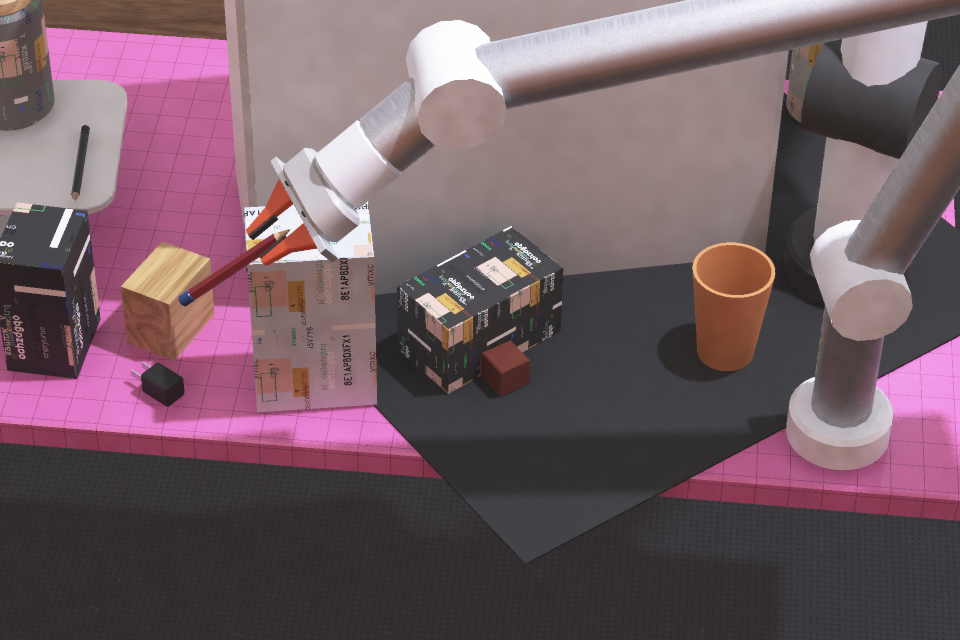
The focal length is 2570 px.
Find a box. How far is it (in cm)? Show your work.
Location: (478, 307)
Opposite edges: (401, 352), (558, 264)
Size in the image = sqrt((558 - 401)**2 + (352 - 264)**2) = 180 px
Actual size ~ 15.3 cm
Depth = focal length * actual size / size in the image = 2570 * 15.3 / 180 = 218.4 cm
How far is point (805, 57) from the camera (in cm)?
236.5
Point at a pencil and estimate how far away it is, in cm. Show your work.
Location: (229, 269)
Opposite edges: (180, 302), (289, 229)
Size in the image = sqrt((289 - 180)**2 + (302 - 229)**2) = 131 px
Actual size ~ 10.0 cm
Depth = focal length * actual size / size in the image = 2570 * 10.0 / 131 = 196.2 cm
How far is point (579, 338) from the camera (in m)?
2.20
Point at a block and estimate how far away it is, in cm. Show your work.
Location: (505, 368)
Opposite edges: (483, 378), (527, 358)
Size in the image = sqrt((527 - 483)**2 + (378 - 358)**2) = 48 px
Actual size ~ 4.2 cm
Depth = focal length * actual size / size in the image = 2570 * 4.2 / 48 = 224.9 cm
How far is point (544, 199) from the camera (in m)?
2.20
